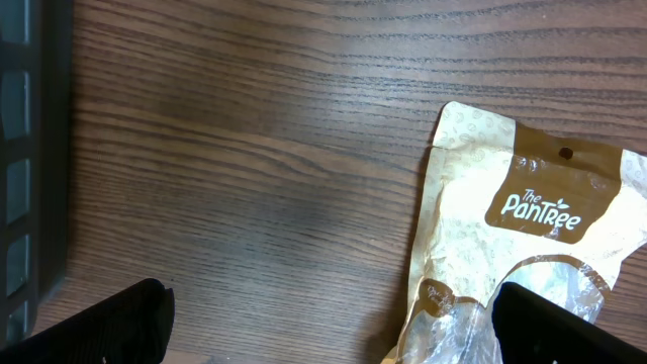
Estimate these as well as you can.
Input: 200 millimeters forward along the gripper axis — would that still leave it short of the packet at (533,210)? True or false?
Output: False.
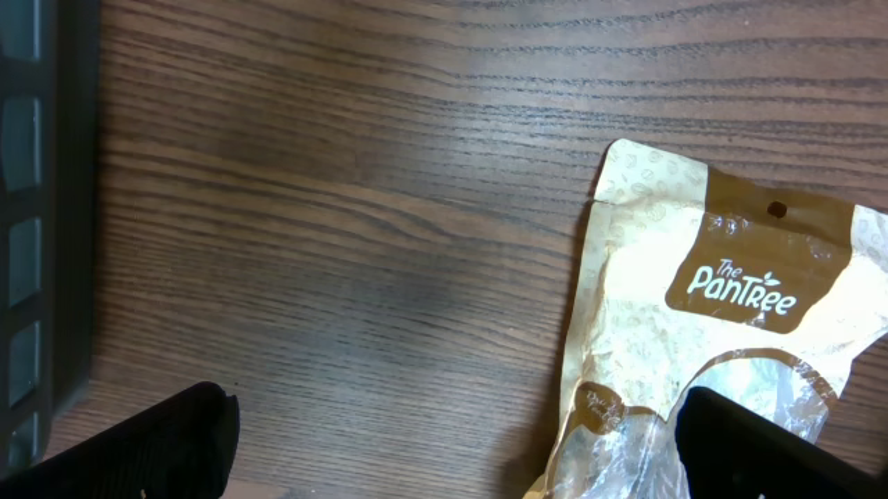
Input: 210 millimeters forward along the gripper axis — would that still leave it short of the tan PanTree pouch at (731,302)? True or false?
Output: False.
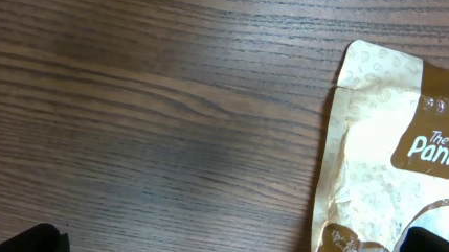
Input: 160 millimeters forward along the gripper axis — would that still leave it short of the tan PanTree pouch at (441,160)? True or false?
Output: False.
